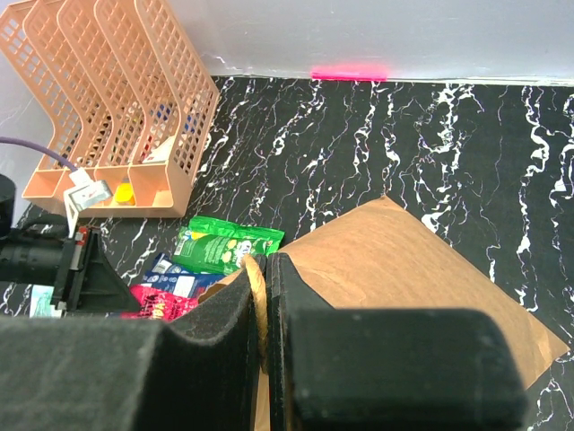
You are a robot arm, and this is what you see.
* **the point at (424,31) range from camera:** 60.3 cm
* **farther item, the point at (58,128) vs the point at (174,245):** the point at (58,128)
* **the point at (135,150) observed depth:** 65.9 cm
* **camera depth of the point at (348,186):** 60.1 cm
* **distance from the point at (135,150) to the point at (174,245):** 19.4 cm
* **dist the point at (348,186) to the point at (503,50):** 34.5 cm
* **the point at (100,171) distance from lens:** 66.0 cm
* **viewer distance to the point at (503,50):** 58.7 cm
